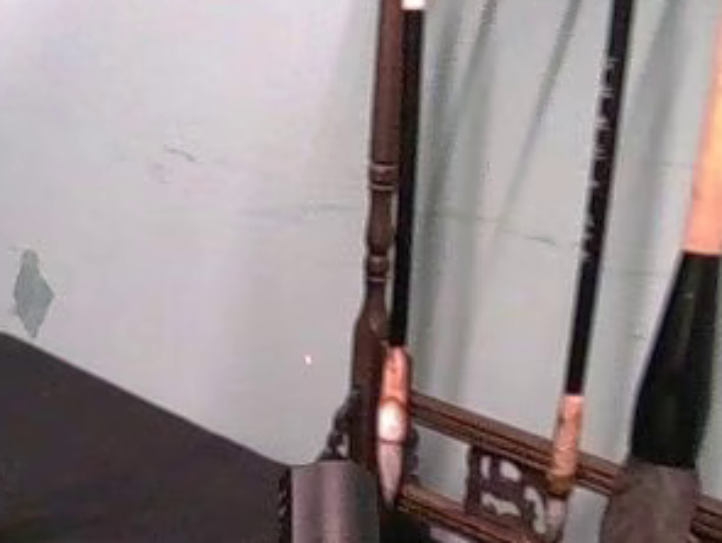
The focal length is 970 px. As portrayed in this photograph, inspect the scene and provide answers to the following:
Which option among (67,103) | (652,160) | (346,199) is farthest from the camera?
(67,103)

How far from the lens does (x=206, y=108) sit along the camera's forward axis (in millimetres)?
596

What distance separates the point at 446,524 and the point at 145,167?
34.3 cm

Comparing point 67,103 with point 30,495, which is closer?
point 30,495

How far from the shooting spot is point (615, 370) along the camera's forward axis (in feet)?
1.396

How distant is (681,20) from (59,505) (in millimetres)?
398

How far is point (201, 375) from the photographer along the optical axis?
645mm

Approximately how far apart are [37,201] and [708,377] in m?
0.579

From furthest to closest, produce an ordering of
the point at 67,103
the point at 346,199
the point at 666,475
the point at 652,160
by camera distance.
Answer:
the point at 67,103
the point at 346,199
the point at 652,160
the point at 666,475

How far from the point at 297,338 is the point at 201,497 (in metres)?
0.110

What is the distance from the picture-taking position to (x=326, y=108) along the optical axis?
52.7 cm

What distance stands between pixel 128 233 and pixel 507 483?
0.372 m

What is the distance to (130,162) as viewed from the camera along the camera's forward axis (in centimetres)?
65.9

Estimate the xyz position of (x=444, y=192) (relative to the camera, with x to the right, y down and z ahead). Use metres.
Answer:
(0.039, -0.037, 0.478)

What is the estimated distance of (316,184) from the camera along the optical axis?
542 millimetres

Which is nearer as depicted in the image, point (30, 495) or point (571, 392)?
point (571, 392)

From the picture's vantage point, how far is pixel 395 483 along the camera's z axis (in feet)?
1.410

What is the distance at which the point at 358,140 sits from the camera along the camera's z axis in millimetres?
515

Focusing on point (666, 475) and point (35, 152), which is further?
point (35, 152)

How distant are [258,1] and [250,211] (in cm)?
11.8

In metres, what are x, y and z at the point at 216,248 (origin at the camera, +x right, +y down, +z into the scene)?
(-0.092, -0.014, 0.612)

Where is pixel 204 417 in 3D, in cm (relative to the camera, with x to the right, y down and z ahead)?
(-10.7, 10.0, 64.7)

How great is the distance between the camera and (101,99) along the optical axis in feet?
2.199
